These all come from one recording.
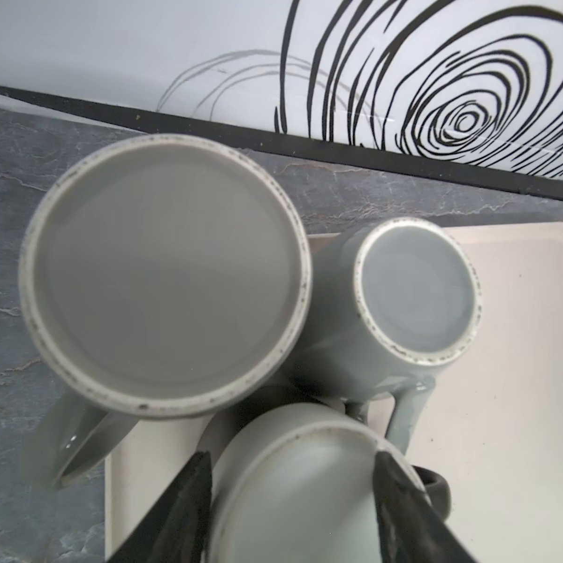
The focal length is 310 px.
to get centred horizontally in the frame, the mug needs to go right.
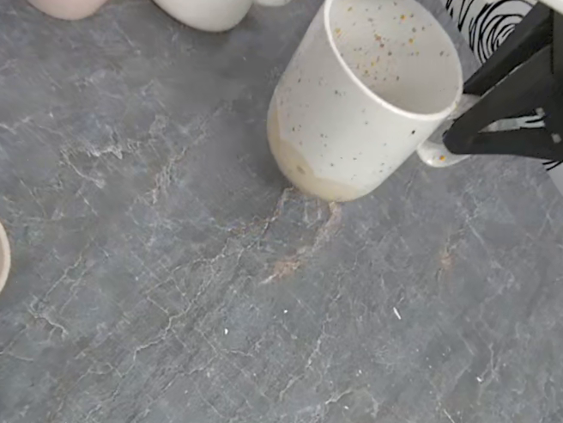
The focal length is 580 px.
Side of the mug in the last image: right.
